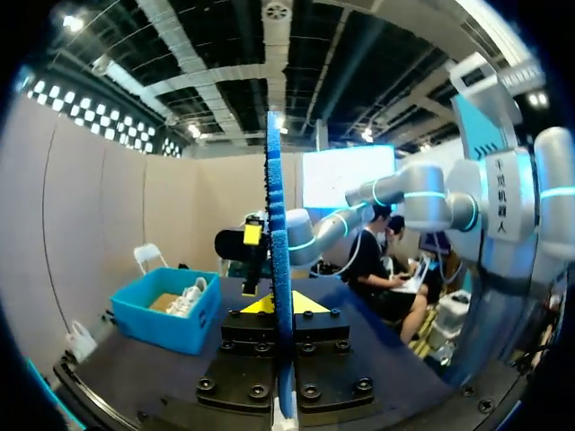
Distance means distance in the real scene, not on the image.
[request] So how far is point (246, 191) from point (254, 91)?
[reply] 13.9ft
[request] What's the z-distance of point (419, 333) from the camera?
[reply] 4.2ft
[request] Tell me which of point (259, 155) and point (389, 282) is more distant from the lens.
[reply] point (259, 155)
